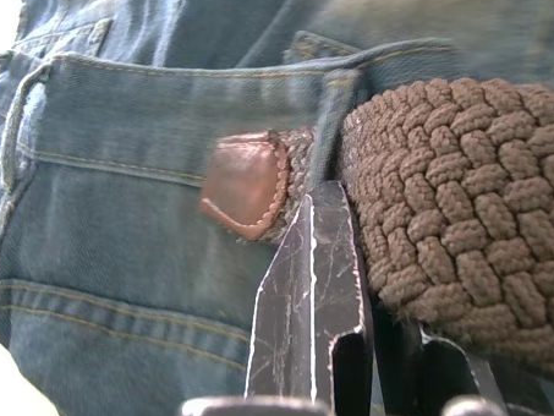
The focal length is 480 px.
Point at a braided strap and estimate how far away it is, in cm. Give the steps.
Location: (537, 222)
Edges: (528, 86), (528, 364)
Size in pixels = 364 − 86 = 278 px
True size ≈ 3.6 cm
Depth = focal length × true size ÷ size in pixels = 480 × 3.6 ÷ 278 = 6.2 cm
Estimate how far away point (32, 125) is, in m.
0.189
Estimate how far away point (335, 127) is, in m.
0.116
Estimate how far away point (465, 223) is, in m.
0.062
